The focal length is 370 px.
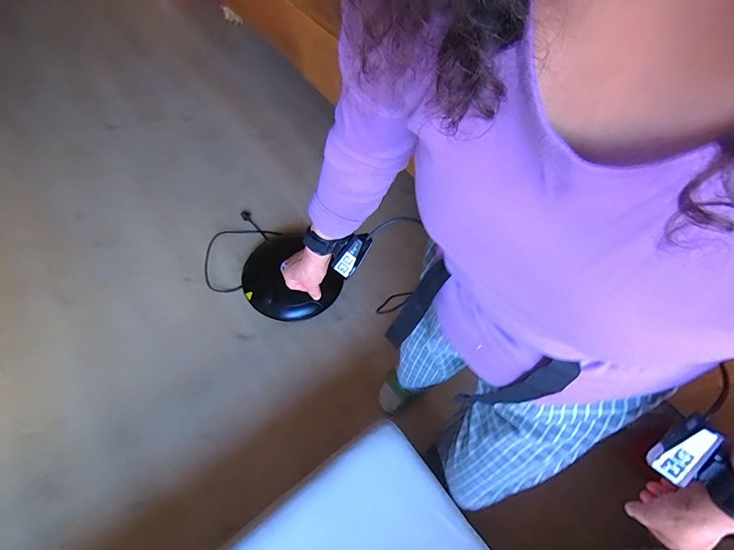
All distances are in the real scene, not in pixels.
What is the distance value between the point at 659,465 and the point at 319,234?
46.9 centimetres

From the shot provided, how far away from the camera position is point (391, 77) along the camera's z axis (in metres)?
0.299

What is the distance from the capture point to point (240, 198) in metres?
1.477

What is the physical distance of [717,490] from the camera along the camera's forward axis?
34.6 centimetres

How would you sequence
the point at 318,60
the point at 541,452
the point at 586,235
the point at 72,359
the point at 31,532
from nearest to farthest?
the point at 586,235, the point at 541,452, the point at 31,532, the point at 72,359, the point at 318,60

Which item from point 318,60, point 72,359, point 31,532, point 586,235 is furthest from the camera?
point 318,60

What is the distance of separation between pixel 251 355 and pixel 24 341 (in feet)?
2.211

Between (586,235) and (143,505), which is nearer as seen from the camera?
(586,235)

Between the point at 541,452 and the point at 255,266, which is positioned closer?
the point at 541,452

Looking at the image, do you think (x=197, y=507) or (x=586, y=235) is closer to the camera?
(x=586, y=235)

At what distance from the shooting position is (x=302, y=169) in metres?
1.552

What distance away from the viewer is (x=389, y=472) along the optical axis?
0.697 meters

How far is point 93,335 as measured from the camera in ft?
4.034

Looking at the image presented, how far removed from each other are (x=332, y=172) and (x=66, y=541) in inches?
46.68

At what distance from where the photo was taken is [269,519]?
0.644 meters

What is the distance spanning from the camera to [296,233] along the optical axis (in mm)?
1367

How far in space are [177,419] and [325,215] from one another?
3.146 ft

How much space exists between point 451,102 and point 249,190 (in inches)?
56.52

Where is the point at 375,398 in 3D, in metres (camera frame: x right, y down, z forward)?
(0.025, 0.372, 1.117)

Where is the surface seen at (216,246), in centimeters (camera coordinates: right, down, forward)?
(-54.5, -10.2, 135.3)

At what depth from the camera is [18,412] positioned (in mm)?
1074

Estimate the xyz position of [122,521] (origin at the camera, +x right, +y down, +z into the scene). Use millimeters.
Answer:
(-646, 652, 983)

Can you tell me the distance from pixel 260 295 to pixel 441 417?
2.155 feet
